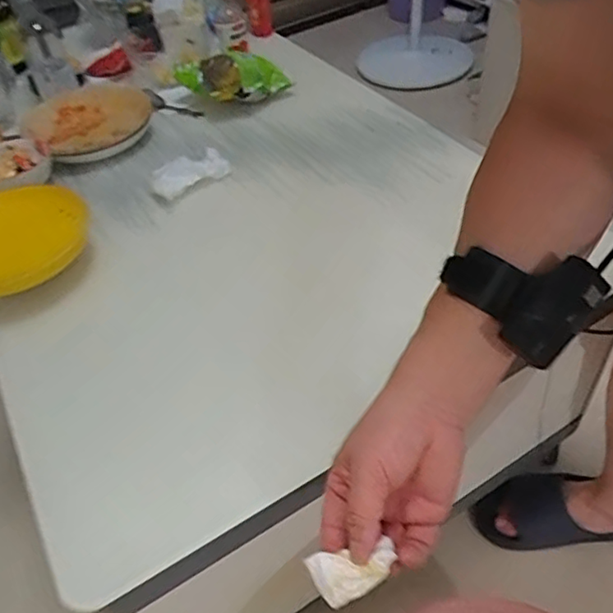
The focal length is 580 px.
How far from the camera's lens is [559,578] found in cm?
94.9

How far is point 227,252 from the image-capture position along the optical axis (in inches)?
31.99

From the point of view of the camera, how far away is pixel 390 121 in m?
0.898

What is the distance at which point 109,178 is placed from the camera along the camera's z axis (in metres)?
0.824

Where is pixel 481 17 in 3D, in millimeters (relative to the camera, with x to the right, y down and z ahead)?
(550, -906, 1832)

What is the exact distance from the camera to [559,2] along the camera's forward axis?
0.323 m

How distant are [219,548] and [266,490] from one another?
168 mm

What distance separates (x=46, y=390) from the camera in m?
0.689

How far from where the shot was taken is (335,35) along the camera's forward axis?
1727 mm

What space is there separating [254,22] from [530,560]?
3.545 feet

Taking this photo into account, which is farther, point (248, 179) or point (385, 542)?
point (248, 179)

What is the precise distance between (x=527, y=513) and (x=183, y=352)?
0.577 metres

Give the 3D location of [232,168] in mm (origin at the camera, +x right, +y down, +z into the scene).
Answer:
(-109, -206, 869)

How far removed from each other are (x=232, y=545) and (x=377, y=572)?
19.5cm

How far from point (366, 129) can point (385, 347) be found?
35.9cm

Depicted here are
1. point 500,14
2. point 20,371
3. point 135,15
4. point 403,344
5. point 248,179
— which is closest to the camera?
point 20,371

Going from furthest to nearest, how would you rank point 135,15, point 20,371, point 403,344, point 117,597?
point 135,15, point 403,344, point 20,371, point 117,597

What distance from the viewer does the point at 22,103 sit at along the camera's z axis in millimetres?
869

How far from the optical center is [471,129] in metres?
1.657

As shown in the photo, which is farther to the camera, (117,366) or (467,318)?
(117,366)

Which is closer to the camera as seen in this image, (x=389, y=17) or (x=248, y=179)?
(x=248, y=179)

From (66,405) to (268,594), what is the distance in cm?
32.2

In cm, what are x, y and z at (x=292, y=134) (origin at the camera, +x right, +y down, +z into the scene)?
(-2.1, -26.6, 90.1)
